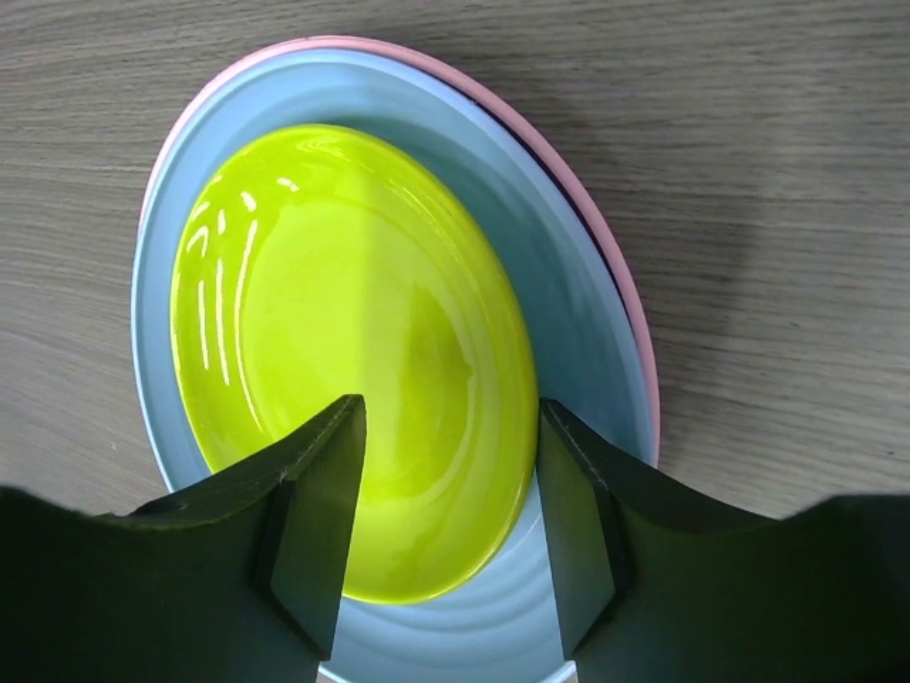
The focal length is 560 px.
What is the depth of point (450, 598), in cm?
18.4
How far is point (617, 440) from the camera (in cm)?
13.1
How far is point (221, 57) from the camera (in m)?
0.196
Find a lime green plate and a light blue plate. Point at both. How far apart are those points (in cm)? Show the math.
Lime green plate: pixel (333, 271), depth ≈ 17.0 cm
Light blue plate: pixel (491, 632), depth ≈ 17.2 cm
Offset across the image ≈ 12.2 cm
Depth offset = 17.2 − 17.0 = 0.2 cm
Total distance = √(offset across the image² + depth offset²) = √(12.2² + 0.2²) = 12.2 cm
